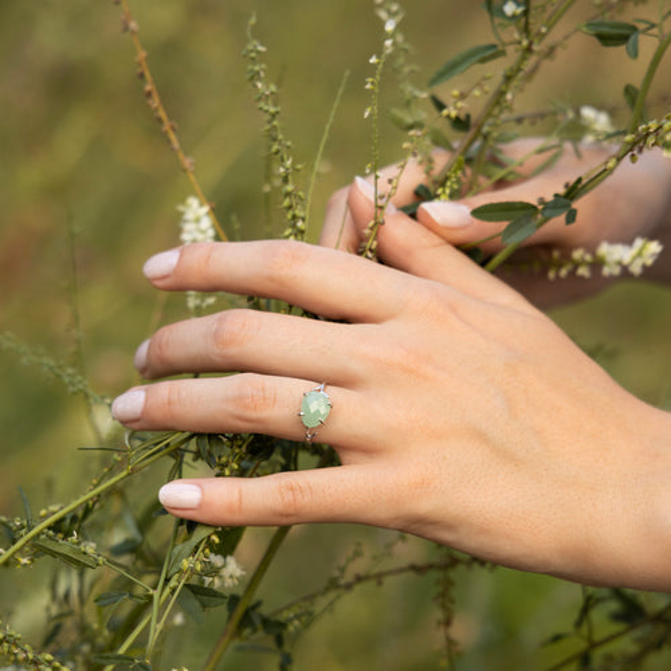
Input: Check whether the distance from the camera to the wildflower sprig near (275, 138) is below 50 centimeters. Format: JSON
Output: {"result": true}
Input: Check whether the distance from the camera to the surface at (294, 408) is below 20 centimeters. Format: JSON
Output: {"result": false}
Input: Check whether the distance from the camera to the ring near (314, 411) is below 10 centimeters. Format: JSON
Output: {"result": false}
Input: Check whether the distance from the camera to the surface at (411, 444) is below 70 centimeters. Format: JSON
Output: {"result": true}
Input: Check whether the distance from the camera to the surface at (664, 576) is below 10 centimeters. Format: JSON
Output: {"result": false}
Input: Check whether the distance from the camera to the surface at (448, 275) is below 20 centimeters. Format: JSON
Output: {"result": false}
